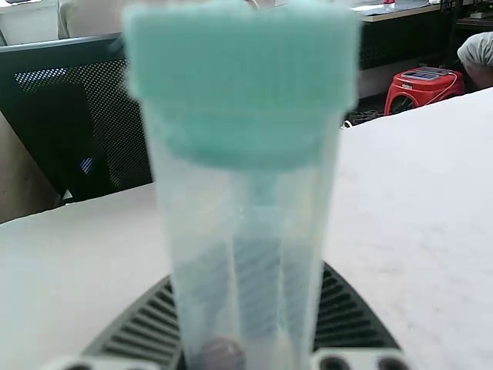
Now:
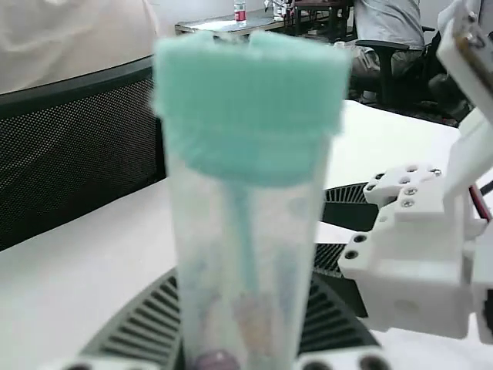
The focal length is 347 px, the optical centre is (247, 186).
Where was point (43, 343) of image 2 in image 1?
[144, 260]
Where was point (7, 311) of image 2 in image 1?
[117, 224]
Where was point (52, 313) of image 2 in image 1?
[157, 233]
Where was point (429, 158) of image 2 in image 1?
out of view
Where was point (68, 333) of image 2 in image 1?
[168, 255]
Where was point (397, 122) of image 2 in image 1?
out of view
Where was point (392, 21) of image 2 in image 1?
out of view
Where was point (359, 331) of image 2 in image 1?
on the gripper
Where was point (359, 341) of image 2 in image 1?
on the gripper
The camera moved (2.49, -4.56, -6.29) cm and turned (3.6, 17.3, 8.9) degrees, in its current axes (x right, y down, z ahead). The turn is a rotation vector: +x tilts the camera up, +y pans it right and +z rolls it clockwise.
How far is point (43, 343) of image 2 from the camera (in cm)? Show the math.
Same point in image 1: (144, 260)
Lens distortion: small
Without the rotation = (144, 260) rotated by (-3.6, -17.3, -8.9) degrees = (29, 323)
Parallax in y = 323 - 343 = -20 px
Pixels from centre = 323 - 186 = 137 px
Depth = (focal length × move down - pixels from centre × move ahead) / parallax = (347 × (-4.56) - 137 × (-6.29)) / (-20) = (-1582.32 - (-861.73)) / (-20) = -720.59 / (-20) = 36.0 cm
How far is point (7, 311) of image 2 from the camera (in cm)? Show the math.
Same point in image 1: (117, 224)
Lens distortion: small
Without the rotation = (117, 224) rotated by (-3.6, -17.3, -8.9) degrees = (-13, 288)
Parallax in y = 288 - 311 = -23 px
Pixels from centre = 288 - 186 = 102 px
Depth = (focal length × move down - pixels from centre × move ahead) / parallax = (347 × (-4.56) - 102 × (-6.29)) / (-23) = (-1582.32 - (-641.58)) / (-23) = -940.74 / (-23) = 40.9 cm
